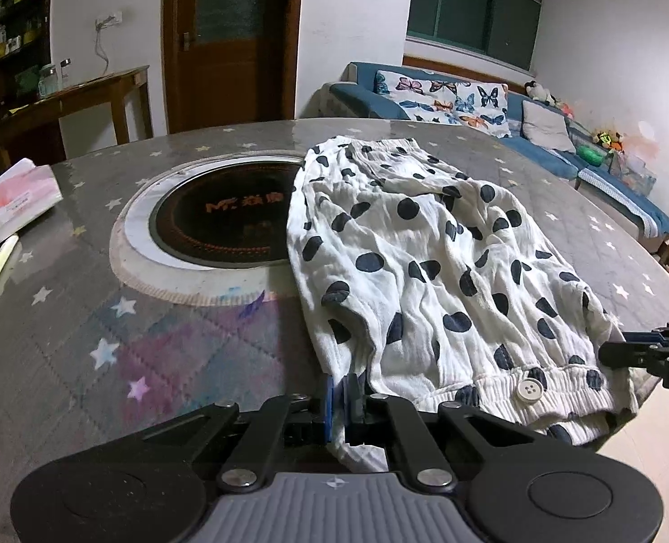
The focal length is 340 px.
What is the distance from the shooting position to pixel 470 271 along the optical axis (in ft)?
0.794

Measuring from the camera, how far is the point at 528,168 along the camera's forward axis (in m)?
0.569

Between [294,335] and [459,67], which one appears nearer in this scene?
[294,335]

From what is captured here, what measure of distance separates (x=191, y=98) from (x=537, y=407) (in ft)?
8.278

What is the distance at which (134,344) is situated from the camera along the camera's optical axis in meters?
0.193

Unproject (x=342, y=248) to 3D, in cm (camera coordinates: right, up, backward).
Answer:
(0.6, 1.7, -25.3)

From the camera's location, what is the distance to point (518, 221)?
301 mm

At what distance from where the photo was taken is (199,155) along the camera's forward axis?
46.2cm

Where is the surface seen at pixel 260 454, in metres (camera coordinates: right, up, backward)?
(-0.017, -0.040, -0.065)

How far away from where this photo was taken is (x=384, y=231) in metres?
0.283

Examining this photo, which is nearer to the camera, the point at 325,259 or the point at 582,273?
the point at 325,259

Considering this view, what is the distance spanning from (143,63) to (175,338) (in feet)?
7.371

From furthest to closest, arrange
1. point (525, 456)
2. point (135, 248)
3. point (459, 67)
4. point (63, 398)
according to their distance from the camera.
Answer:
point (459, 67), point (135, 248), point (63, 398), point (525, 456)

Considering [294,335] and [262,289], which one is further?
[262,289]

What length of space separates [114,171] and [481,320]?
529 millimetres

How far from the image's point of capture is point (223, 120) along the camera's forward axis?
2191 millimetres

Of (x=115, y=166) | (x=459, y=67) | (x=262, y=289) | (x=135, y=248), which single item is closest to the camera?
(x=262, y=289)

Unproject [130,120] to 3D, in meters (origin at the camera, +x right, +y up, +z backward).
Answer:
(-1.352, 1.046, -1.769)

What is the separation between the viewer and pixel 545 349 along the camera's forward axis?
196mm

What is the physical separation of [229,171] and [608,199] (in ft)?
8.498

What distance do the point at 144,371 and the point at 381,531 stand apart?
0.187m

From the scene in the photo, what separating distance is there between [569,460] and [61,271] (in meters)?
0.371

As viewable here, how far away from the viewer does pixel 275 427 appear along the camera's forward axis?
79 mm
